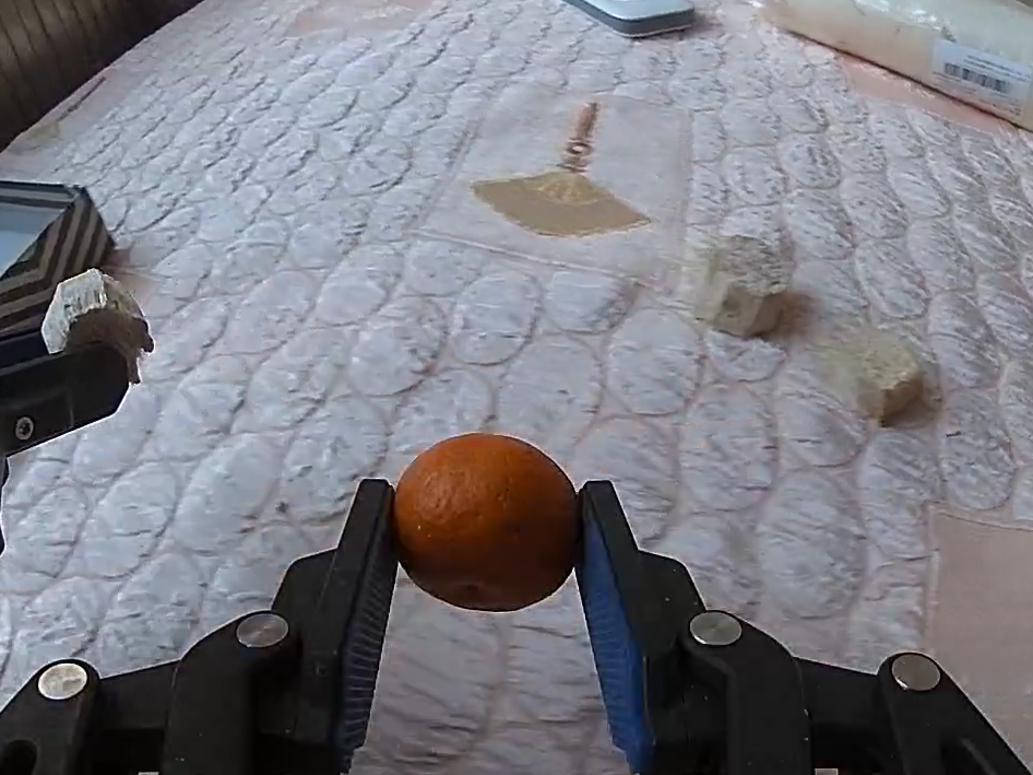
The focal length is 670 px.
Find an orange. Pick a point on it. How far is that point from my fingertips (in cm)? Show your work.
Where the fingertips would meet: at (477, 517), depth ≈ 12.9 cm
Orange: at (482, 504), depth ≈ 10.5 cm
Forward = object depth - fingertip depth = 10.5 - 12.9 = -2.4 cm
Right of the fingertips ≈ 0.0 cm
Down from the fingertips ≈ -0.9 cm
Straight-line distance = √(forward² + right² + down²) = √((-2.4)² + 0.0² + (-0.9)²) = 2.6 cm
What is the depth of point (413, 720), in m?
0.142
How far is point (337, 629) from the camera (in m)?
0.079
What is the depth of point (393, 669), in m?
0.152
